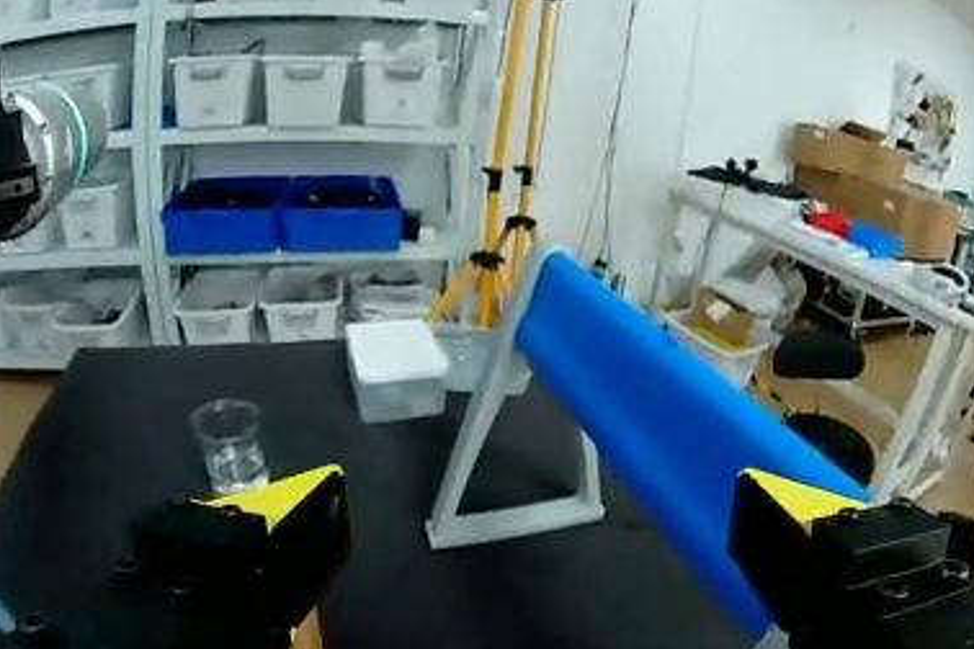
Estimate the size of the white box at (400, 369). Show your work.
Physical size ≈ 11.4 cm
Edges: (349, 375), (449, 364)
Size in the image = √((449 − 349)² + (375 − 364)²) = 101 px
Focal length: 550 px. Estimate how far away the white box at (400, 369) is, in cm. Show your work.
Depth = focal length × physical size / size in the image = 550 × 11.4 / 101 = 62.1 cm
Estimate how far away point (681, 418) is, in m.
0.224
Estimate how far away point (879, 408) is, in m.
1.860
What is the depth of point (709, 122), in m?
2.828
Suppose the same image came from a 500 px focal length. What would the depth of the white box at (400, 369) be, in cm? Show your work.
Depth = focal length × physical size / size in the image = 500 × 11.4 / 101 = 56.4 cm
